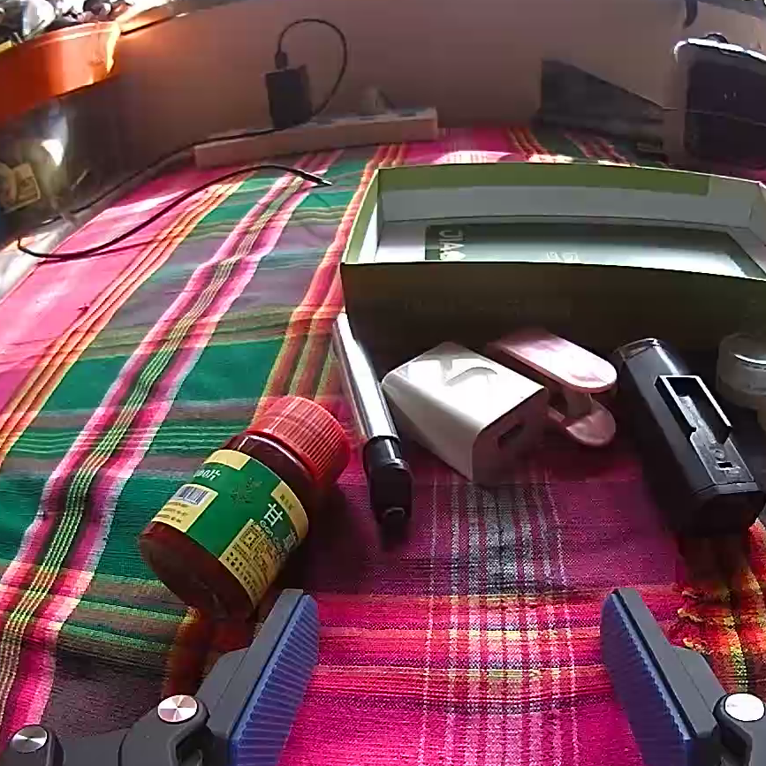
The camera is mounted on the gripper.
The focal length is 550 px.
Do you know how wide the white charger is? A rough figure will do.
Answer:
45 millimetres
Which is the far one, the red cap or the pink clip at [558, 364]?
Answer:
the pink clip
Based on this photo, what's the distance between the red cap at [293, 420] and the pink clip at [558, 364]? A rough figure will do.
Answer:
78 millimetres
